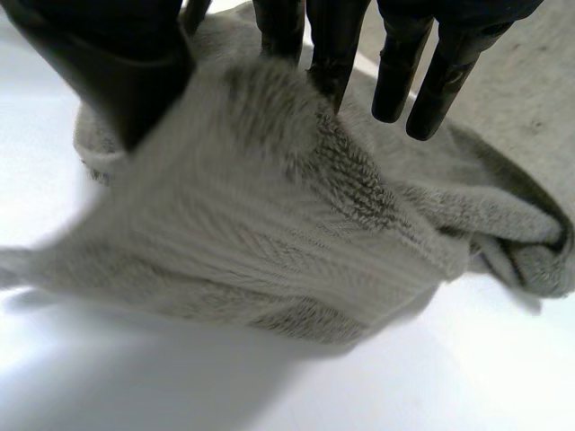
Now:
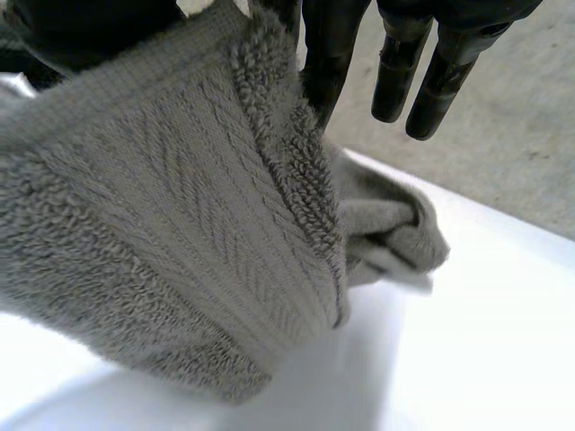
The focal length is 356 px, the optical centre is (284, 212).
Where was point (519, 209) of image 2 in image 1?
out of view
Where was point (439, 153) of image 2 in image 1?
[562, 159]
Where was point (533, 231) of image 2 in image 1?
out of view
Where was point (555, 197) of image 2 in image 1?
out of view
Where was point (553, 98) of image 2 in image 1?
out of view
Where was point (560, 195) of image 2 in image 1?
out of view
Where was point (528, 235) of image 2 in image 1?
out of view
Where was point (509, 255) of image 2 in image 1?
out of view
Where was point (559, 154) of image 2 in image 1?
out of view
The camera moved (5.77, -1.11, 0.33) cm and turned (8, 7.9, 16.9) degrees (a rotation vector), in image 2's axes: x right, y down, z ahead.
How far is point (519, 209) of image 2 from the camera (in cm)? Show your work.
Same point in image 1: out of view, so can't triangulate
Estimated depth: about 61.0 cm
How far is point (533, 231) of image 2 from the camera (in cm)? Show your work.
Same point in image 1: out of view, so can't triangulate
Estimated depth: about 58.4 cm
